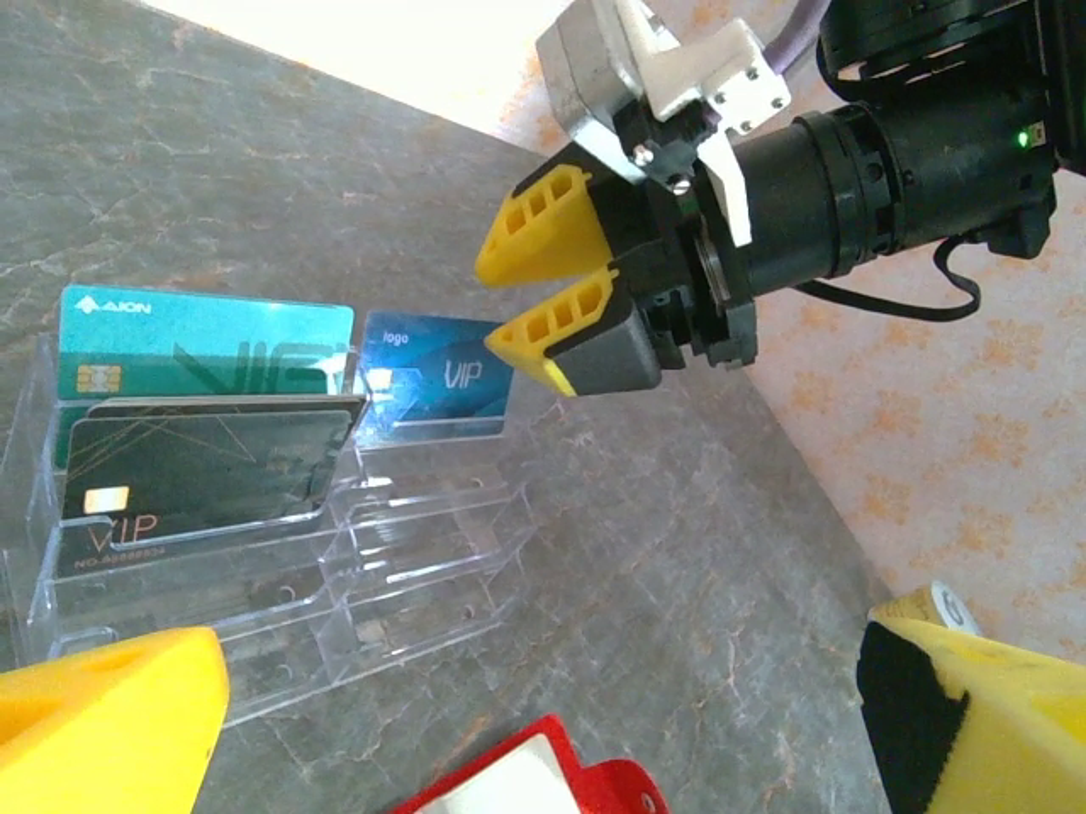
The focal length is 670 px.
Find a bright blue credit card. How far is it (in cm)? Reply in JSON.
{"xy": [435, 377], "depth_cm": 28.4}
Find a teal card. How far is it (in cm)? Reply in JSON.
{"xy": [204, 326], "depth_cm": 20.8}
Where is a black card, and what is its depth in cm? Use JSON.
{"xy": [195, 480], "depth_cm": 21.0}
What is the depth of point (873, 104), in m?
0.23
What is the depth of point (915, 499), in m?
0.71
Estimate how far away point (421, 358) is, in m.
0.28
